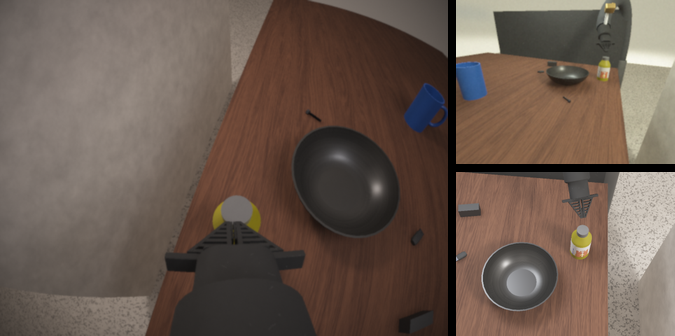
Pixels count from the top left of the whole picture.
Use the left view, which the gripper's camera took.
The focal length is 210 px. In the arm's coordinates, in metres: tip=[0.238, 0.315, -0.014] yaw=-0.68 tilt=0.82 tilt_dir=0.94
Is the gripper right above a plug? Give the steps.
Plug: pixel (417, 237)
Where the gripper would land if lowered straight down: (233, 236)
Error right in the picture ≈ 0.317 m
Error up in the picture ≈ -0.026 m
Picture right, in the arm's axes = (cos(yaw), sin(yaw)) = (cos(-0.68), sin(-0.68)) = (0.778, -0.629)
Picture up, in the arm's axes = (-sin(yaw), cos(yaw)) = (0.629, 0.778)
Move = error right · picture right + error up · picture up = 0.317 · (0.778, -0.629) + (-0.026) · (0.629, 0.778) = (0.230, -0.220) m
Goal = tip + move = (0.238, 0.315) + (0.230, -0.220) = (0.468, 0.095) m
Distance to move = √(0.230² + (-0.220)²) = 0.318 m
Lined up (within 0.02 m)? 0.318 ≥ 0.02, so no
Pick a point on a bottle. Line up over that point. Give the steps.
Bottle: pixel (237, 213)
Where the gripper would land if lowered straight down: (233, 236)
Error right in the picture ≈ 0.005 m
Error up in the picture ≈ 0.017 m
Picture right, in the arm's axes = (cos(yaw), sin(yaw)) = (cos(-0.68), sin(-0.68)) = (0.778, -0.629)
Picture up, in the arm's axes = (-sin(yaw), cos(yaw)) = (0.629, 0.778)
Move = error right · picture right + error up · picture up = 0.005 · (0.778, -0.629) + 0.017 · (0.629, 0.778) = (0.015, 0.010) m
Goal = tip + move = (0.238, 0.315) + (0.015, 0.010) = (0.253, 0.325) m
Distance to move = √(0.015² + 0.010²) = 0.018 m
Already lined up (within 0.02 m)? 0.018 < 0.02, so yes
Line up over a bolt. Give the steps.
Bolt: pixel (312, 115)
Where the gripper would land if lowered straight down: (233, 236)
Error right in the picture ≈ 0.165 m
Error up in the picture ≈ 0.244 m
Picture right, in the arm's axes = (cos(yaw), sin(yaw)) = (cos(-0.68), sin(-0.68)) = (0.778, -0.629)
Picture up, in the arm's axes = (-sin(yaw), cos(yaw)) = (0.629, 0.778)
Move = error right · picture right + error up · picture up = 0.165 · (0.778, -0.629) + 0.244 · (0.629, 0.778) = (0.282, 0.086) m
Goal = tip + move = (0.238, 0.315) + (0.282, 0.086) = (0.520, 0.401) m
Distance to move = √(0.282² + 0.086²) = 0.295 m
Already lined up (within 0.02 m)? 0.295 ≥ 0.02, so no
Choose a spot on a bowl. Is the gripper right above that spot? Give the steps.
Bowl: pixel (346, 181)
Where the gripper would land if lowered straight down: (233, 236)
Error right in the picture ≈ 0.192 m
Error up in the picture ≈ 0.095 m
Picture right, in the arm's axes = (cos(yaw), sin(yaw)) = (cos(-0.68), sin(-0.68)) = (0.778, -0.629)
Picture up, in the arm's axes = (-sin(yaw), cos(yaw)) = (0.629, 0.778)
Move = error right · picture right + error up · picture up = 0.192 · (0.778, -0.629) + 0.095 · (0.629, 0.778) = (0.209, -0.047) m
Goal = tip + move = (0.238, 0.315) + (0.209, -0.047) = (0.447, 0.268) m
Distance to move = √(0.209² + (-0.047)²) = 0.214 m
Lined up (within 0.02 m)? 0.214 ≥ 0.02, so no
